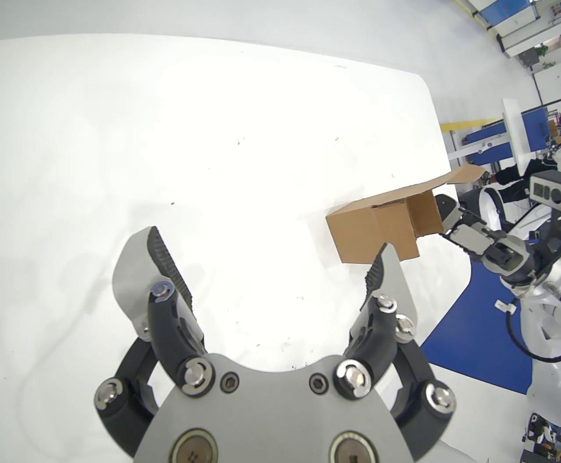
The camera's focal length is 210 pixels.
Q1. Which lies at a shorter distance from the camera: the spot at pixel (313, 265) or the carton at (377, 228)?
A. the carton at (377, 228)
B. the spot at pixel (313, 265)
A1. A

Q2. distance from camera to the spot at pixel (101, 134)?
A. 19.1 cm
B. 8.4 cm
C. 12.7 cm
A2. A

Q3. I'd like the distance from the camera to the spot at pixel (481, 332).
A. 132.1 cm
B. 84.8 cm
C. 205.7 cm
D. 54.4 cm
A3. B

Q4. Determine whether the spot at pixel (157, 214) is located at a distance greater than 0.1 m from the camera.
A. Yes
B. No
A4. A

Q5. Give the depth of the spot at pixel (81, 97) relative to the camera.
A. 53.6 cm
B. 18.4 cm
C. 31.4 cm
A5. B

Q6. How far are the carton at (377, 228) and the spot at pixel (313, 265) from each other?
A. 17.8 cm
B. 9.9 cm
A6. B

